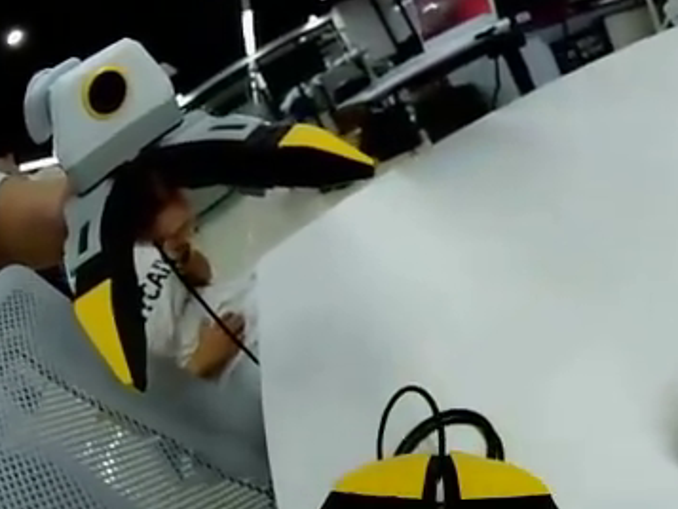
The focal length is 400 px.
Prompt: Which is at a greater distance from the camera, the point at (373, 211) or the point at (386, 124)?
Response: the point at (386, 124)

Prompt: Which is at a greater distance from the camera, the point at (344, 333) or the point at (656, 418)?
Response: the point at (344, 333)

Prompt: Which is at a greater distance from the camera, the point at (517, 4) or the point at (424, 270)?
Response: the point at (517, 4)

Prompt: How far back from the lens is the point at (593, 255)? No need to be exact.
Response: roughly 18 cm

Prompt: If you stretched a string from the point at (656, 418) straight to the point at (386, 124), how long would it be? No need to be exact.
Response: roughly 347 cm

